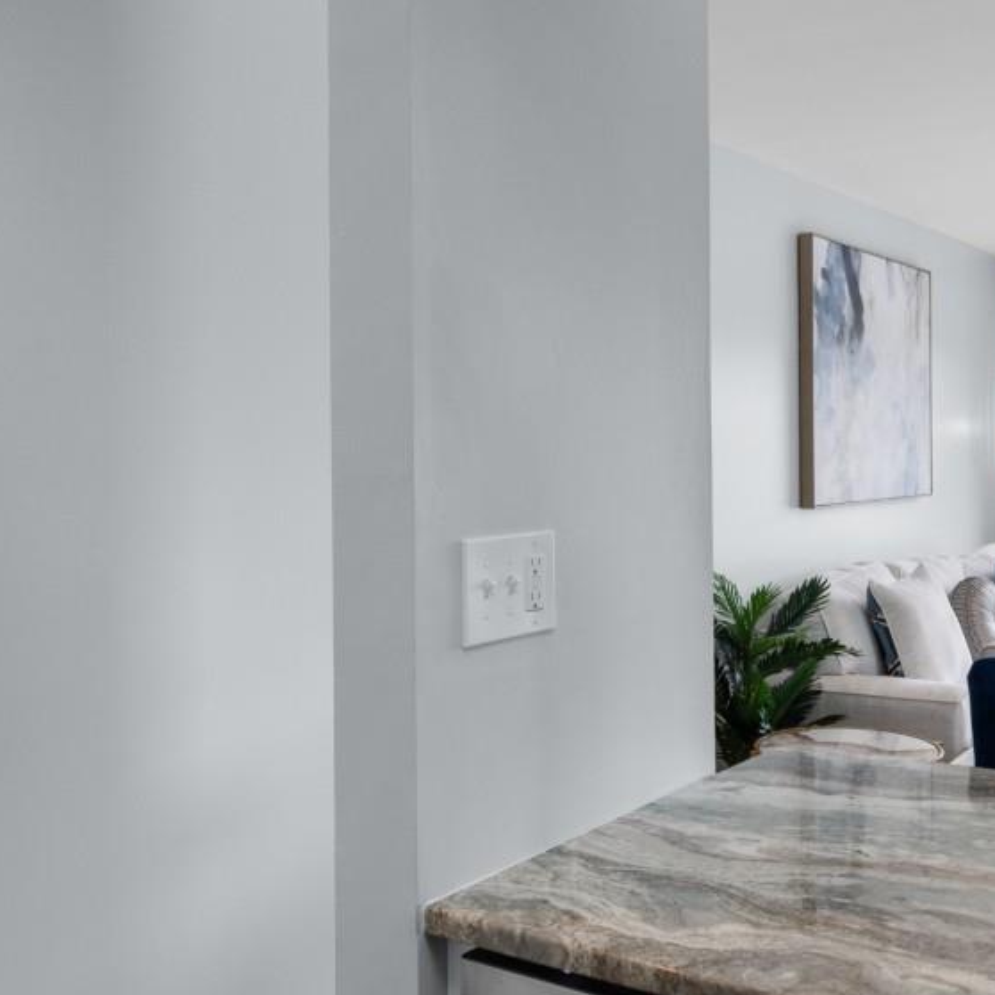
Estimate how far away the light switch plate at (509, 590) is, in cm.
143.5
